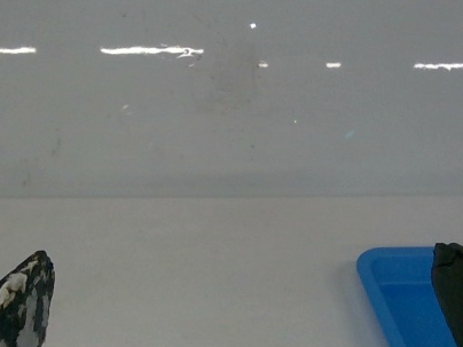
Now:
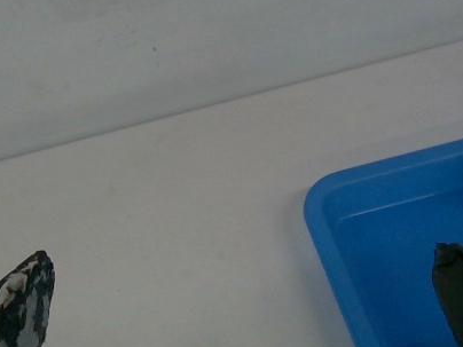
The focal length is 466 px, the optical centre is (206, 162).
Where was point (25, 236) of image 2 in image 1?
[135, 247]
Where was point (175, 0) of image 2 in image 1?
[276, 116]
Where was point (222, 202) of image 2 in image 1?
[289, 257]
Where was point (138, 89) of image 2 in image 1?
[231, 172]
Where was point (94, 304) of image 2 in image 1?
[186, 301]
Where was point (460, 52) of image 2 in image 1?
out of view
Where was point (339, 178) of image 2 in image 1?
[384, 251]
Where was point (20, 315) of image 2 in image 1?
on the gripper
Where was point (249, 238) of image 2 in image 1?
[309, 283]
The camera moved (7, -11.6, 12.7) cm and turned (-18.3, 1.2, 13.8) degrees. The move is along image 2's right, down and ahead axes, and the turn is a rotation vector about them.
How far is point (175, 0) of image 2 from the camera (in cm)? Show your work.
Same point in image 1: (276, 116)
Lens distortion: small
Without the rotation = (276, 116) rotated by (18.3, -1.2, -13.8) degrees = (239, -59)
Parallax in x = 239 - 175 = 64 px
Pixels from centre = 239 - 206 = 33 px
Depth = (focal length * move right - pixels from centre * move ahead) / parallax = (466 * 7 - 33 * 12.7) / 64 = (3262 - 419.1) / 64 = 2842.9 / 64 = 44.4 cm
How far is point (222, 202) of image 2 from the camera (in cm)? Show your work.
Same point in image 1: (289, 257)
Lens distortion: small
Without the rotation = (289, 257) rotated by (18.3, -1.2, -13.8) degrees = (281, 87)
Parallax in y = 87 - 202 = -115 px
Pixels from centre = 87 - 162 = -75 px
Depth = (focal length * move down - pixels from centre * move ahead) / parallax = (466 * (-11.6) - (-75) * 12.7) / (-115) = (-5405.6 - (-952.5)) / (-115) = -4453.1 / (-115) = 38.7 cm
